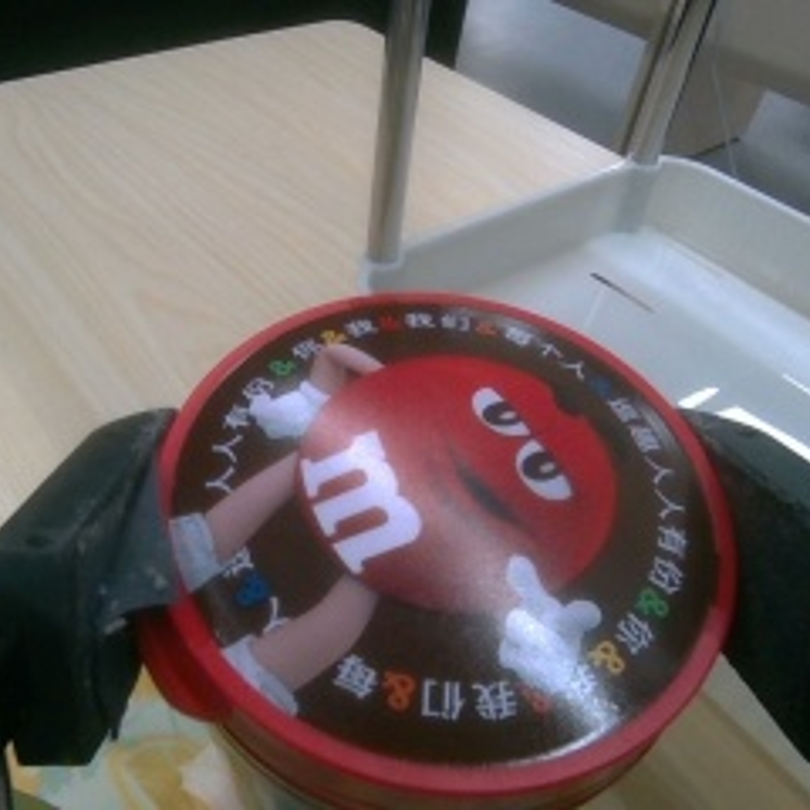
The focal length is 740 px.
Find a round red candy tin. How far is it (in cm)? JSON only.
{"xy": [440, 632], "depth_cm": 7.2}
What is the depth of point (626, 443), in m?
0.09
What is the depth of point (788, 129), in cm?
221.7
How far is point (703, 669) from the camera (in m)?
0.07
